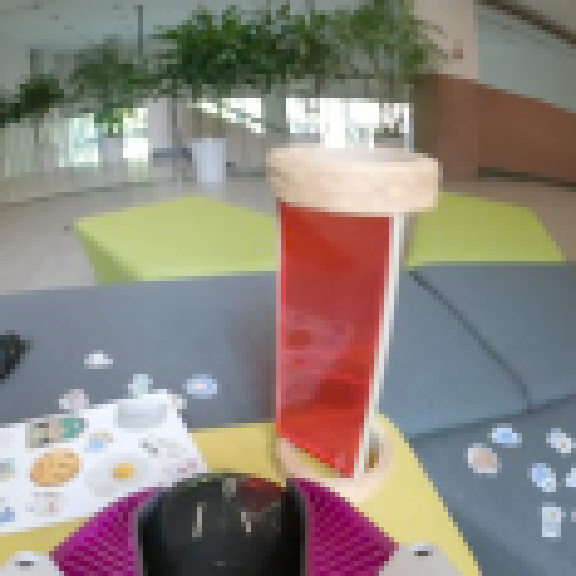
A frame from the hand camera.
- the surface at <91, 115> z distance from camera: 17.3 feet.
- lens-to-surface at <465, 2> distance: 12.0 feet.
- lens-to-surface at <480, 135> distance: 15.1 feet.
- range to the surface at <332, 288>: 0.9 feet.
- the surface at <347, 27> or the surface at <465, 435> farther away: The surface at <347, 27>.
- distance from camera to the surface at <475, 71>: 13.2 feet.
